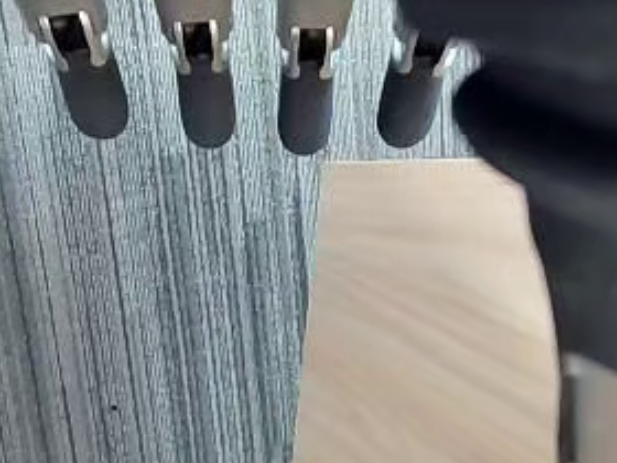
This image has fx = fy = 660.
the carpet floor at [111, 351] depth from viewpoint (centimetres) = 62
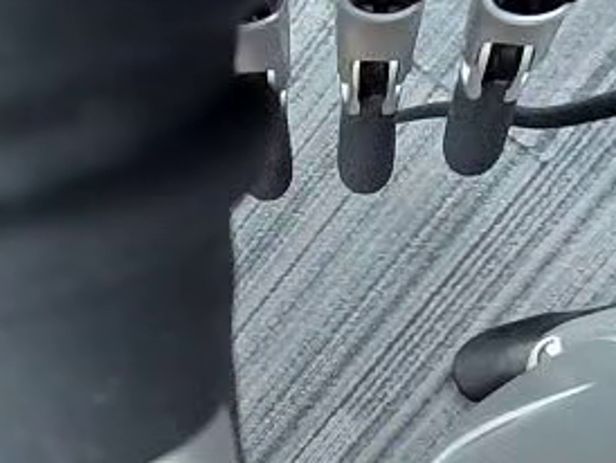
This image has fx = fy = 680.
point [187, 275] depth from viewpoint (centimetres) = 6
